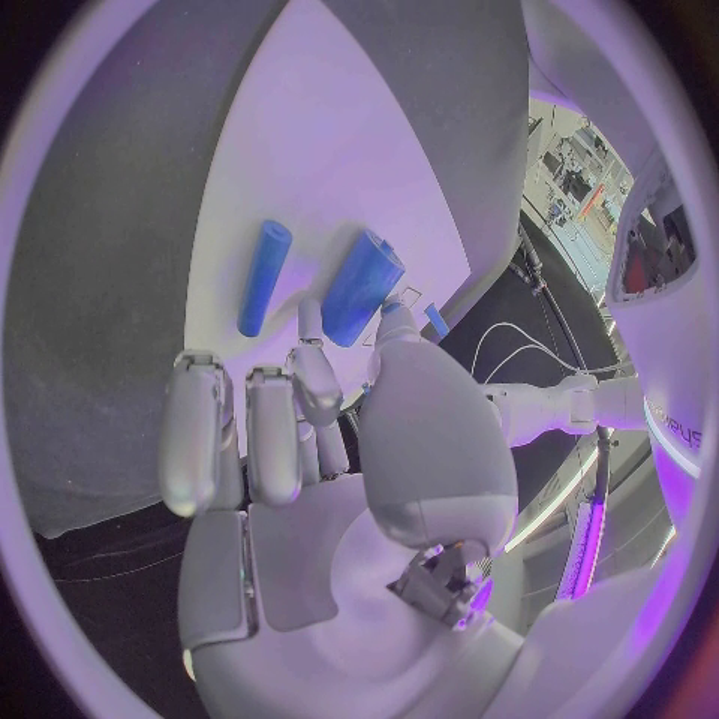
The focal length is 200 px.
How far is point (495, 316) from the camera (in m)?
0.636
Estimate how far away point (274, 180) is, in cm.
6.8
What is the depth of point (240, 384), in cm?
14.9
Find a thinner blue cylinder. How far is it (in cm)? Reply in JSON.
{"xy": [264, 276], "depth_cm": 8.2}
